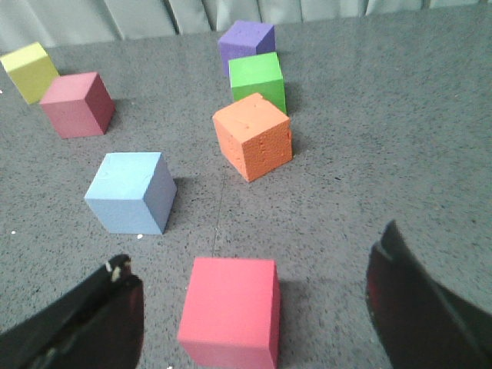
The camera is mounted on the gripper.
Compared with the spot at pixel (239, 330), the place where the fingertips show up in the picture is higher.
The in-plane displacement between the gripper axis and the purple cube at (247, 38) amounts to 2 millimetres to the left and 64 millimetres up.
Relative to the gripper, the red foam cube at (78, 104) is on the left.
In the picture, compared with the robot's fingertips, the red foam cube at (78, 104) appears higher.
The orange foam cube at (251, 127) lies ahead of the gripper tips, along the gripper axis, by 279 millimetres.
